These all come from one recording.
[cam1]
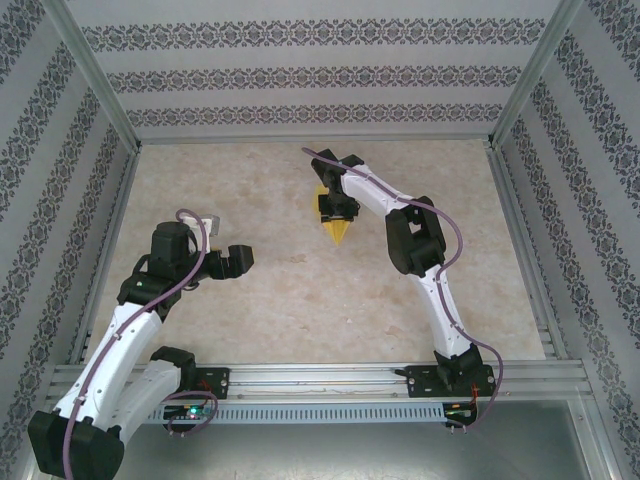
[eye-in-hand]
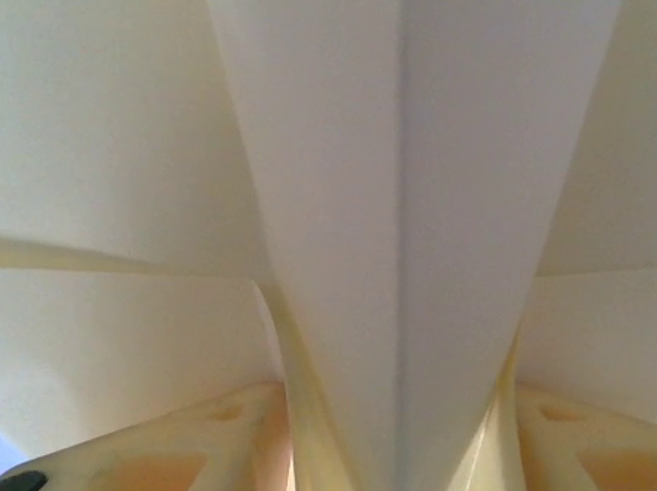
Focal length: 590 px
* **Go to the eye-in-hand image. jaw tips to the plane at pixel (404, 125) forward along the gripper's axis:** 6 mm
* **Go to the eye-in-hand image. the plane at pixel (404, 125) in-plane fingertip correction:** 1 mm right; 46 mm up
